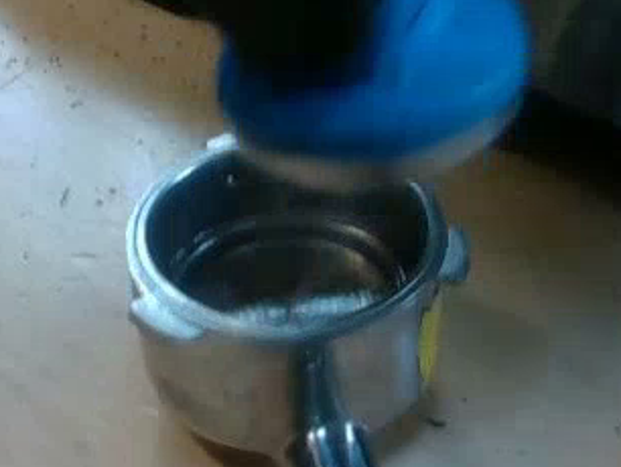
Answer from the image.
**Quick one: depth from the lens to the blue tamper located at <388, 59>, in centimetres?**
Approximately 18.8 cm

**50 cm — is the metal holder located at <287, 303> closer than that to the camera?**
Yes

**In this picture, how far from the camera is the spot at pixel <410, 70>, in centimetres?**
Approximately 18.9 cm

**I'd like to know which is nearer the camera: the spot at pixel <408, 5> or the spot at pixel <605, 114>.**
The spot at pixel <408, 5>

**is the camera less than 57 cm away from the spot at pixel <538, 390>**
Yes

